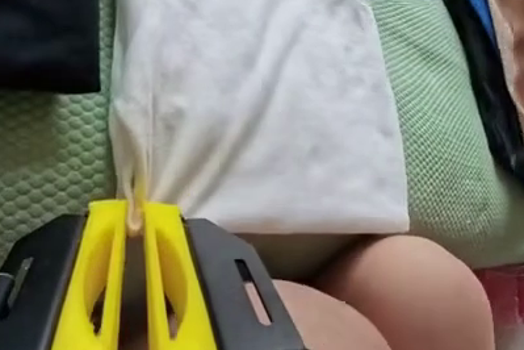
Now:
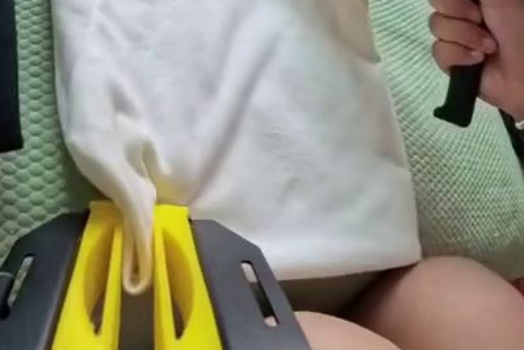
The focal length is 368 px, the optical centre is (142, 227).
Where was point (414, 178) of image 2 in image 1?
[406, 160]
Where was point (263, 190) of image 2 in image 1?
[291, 153]
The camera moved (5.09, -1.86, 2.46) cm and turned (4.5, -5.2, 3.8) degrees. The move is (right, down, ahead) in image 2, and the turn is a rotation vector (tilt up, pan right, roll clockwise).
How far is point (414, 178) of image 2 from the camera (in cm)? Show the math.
Same point in image 1: (406, 160)
Lens distortion: too large to triangulate
Estimated depth ≈ 27.2 cm
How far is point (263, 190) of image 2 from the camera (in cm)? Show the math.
Same point in image 1: (291, 153)
Lens distortion: too large to triangulate
Estimated depth ≈ 22.7 cm
